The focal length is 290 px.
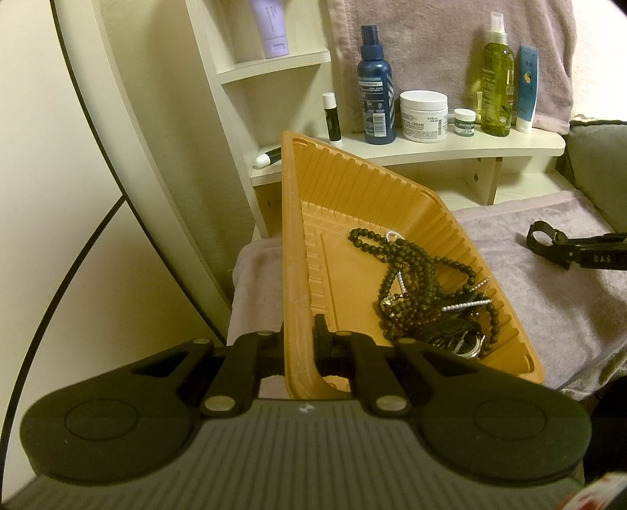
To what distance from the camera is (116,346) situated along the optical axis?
1.193 feet

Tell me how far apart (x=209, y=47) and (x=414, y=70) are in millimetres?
268

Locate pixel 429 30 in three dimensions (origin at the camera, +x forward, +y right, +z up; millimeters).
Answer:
(282, 168, 297)

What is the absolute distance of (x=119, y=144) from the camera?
1.202 ft

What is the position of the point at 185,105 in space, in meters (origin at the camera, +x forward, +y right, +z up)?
(0.372, -0.178, 0.217)

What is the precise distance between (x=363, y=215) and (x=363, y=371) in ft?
0.92

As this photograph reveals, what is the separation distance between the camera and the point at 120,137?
1.176 feet

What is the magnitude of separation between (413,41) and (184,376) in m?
0.43

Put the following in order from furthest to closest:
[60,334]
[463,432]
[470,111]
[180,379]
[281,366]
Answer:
1. [470,111]
2. [60,334]
3. [281,366]
4. [180,379]
5. [463,432]

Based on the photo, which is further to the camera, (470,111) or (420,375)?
(470,111)

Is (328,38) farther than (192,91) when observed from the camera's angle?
No

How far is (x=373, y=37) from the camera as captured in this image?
268 mm

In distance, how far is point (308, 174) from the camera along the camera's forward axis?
302 millimetres

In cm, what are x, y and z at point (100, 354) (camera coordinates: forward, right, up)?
(32.7, -29.7, -15.1)

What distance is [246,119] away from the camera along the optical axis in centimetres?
35.6

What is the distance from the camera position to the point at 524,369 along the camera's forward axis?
149 mm

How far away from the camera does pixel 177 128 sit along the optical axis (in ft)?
1.30

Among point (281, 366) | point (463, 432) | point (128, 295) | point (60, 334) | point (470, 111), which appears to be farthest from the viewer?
point (128, 295)

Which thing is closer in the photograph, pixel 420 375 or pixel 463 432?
pixel 463 432

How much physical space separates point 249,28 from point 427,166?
1.101ft

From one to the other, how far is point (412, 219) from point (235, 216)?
31.3 centimetres

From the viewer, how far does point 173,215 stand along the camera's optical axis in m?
0.46

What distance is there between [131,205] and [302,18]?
1.311 feet
